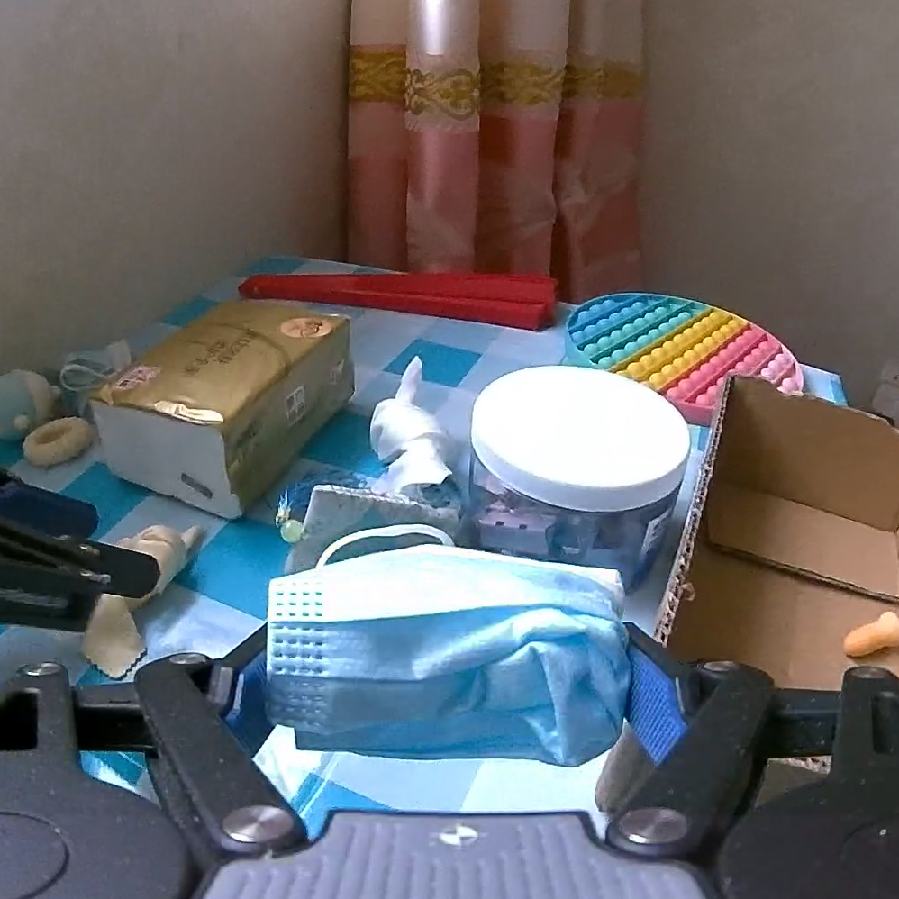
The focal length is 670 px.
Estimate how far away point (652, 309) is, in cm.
57.9
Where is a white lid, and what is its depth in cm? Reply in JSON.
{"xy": [576, 434], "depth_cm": 29.5}
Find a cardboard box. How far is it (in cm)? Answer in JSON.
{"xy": [824, 524], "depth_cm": 35.0}
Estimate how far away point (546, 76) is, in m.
0.645
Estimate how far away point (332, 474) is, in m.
0.382
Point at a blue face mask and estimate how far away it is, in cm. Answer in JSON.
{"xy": [446, 655], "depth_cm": 11.4}
